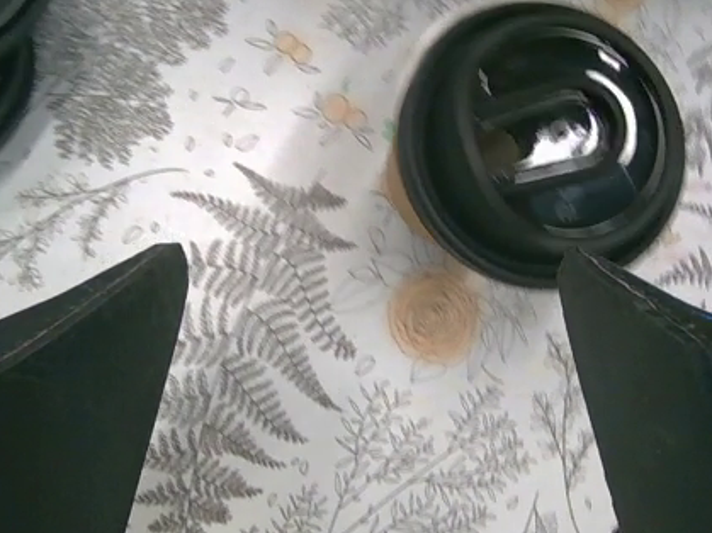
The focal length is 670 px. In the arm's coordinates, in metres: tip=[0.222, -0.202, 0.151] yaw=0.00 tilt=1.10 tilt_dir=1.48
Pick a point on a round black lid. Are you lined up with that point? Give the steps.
Round black lid: pixel (541, 133)
Where the gripper would land if lowered vertically: (321, 293)
Offset right in the image ≈ 0.051 m
Offset up in the image ≈ 0.039 m
Image right, in the arm's axes = (cos(yaw), sin(yaw)) = (cos(0.00), sin(0.00)) = (1.000, 0.000)
Image up, in the arm's axes = (-sin(yaw), cos(yaw)) = (0.000, 1.000)
Move = offset right × image right + offset up × image up = 0.051 × (1.000, 0.000) + 0.039 × (0.000, 1.000) = (0.051, 0.039) m
Goal = tip + move = (0.222, -0.202) + (0.051, 0.039) = (0.273, -0.163) m
Length of the move = √(0.051² + 0.039²) = 0.064 m
Lined up (within 0.02 m)? 0.064 ≥ 0.02, so no
